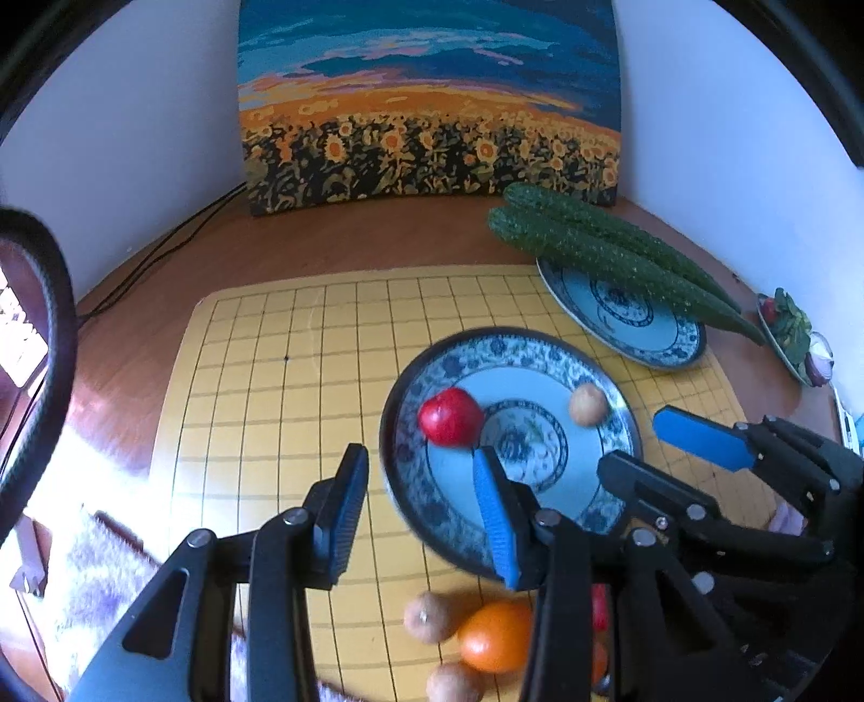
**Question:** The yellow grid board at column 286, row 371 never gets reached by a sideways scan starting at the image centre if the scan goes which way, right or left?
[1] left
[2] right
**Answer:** 2

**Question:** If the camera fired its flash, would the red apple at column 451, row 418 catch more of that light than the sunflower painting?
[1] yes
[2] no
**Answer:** 1

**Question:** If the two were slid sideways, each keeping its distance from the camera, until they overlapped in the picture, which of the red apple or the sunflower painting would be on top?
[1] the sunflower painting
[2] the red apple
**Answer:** 2

